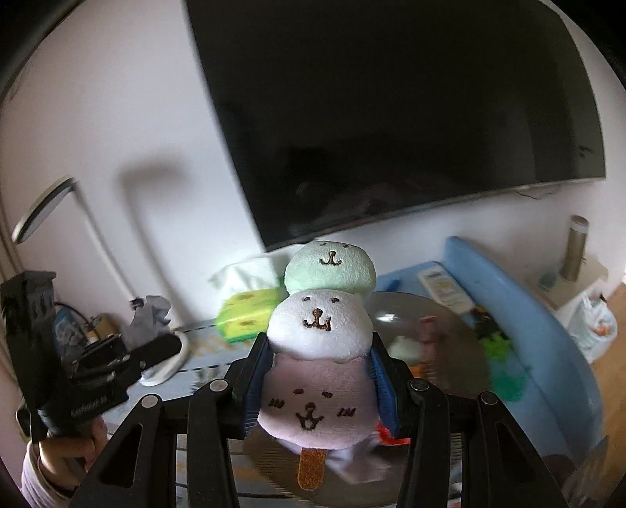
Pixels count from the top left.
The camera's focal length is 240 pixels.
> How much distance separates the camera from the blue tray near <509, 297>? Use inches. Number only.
9.4
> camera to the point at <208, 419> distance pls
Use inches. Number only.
2.2
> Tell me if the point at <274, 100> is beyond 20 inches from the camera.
No
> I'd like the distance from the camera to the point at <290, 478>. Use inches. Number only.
7.2
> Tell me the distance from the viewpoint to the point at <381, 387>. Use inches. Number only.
3.3
